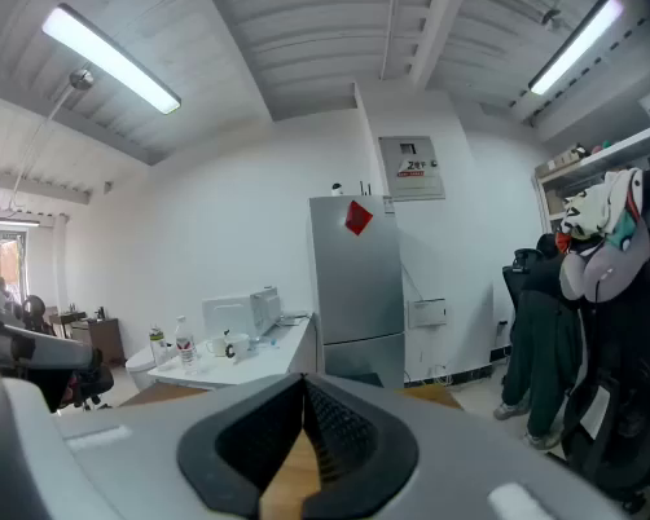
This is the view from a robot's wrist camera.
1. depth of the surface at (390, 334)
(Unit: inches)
43.0 inches.
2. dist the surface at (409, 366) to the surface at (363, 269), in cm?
97.8 centimeters.
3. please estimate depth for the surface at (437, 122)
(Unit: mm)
1534 millimeters.
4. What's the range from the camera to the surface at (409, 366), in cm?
139.5 centimeters.
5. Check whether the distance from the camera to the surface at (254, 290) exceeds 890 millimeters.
Yep.
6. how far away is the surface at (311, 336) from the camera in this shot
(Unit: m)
1.245 meters.
